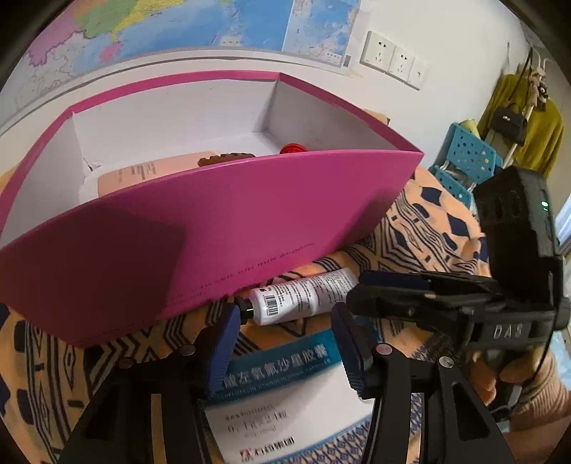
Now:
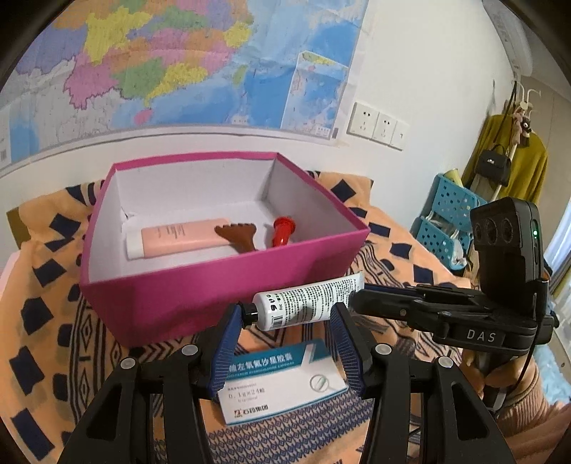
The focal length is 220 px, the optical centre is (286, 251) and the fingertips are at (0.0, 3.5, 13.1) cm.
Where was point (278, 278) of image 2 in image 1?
[290, 209]
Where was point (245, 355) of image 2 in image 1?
[253, 353]
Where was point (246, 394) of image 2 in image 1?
[257, 423]
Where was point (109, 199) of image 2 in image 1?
[59, 143]
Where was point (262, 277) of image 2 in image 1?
[265, 212]
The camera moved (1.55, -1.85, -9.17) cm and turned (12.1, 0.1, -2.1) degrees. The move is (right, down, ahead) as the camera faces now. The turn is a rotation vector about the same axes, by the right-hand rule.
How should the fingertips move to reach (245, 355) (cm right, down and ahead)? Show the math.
Same point in image 1: (253, 353)
Lens distortion: small
With the camera's turn undone = (253, 353) rotated by (-12.1, -0.1, 2.1) degrees = (243, 415)
Parallax in y = 415 - 355 = 60 px
Pixels from centre = 415 - 251 = 164 px
Depth = (focal length * move down - pixels from centre * move ahead) / parallax = (220 * (-1.85) - 164 * (-9.17)) / 60 = (-407 - (-1503.88)) / 60 = 1096.88 / 60 = 18.3 cm
Right of the camera: about -3.7 cm
Down from the camera: about 9.5 cm
Offset = (right, down, depth) - fingertips = (-3.7, 9.5, 18.3) - (0.0, 3.5, 13.1) = (-3.7, 6.0, 5.2) cm
Would closing now pinch that exact spot? no
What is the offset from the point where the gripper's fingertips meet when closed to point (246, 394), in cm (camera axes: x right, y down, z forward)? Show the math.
Same point in image 1: (257, 423)
Lens distortion: significant, but it mostly cancels in the depth
With the camera's turn undone = (257, 423) rotated by (-12.1, -0.1, 2.1) degrees = (241, 513)
Parallax in y = 513 - 394 = 119 px
Pixels from centre = 513 - 251 = 262 px
Depth = (focal length * move down - pixels from centre * move ahead) / parallax = (220 * (-1.85) - 262 * (-9.17)) / 119 = (-407 - (-2402.54)) / 119 = 1995.54 / 119 = 16.8 cm
Right of the camera: about -3.6 cm
Down from the camera: about 13.1 cm
Offset = (right, down, depth) - fingertips = (-3.6, 13.1, 16.8) - (0.0, 3.5, 13.1) = (-3.6, 9.6, 3.7) cm
Would closing now pinch that exact spot? no
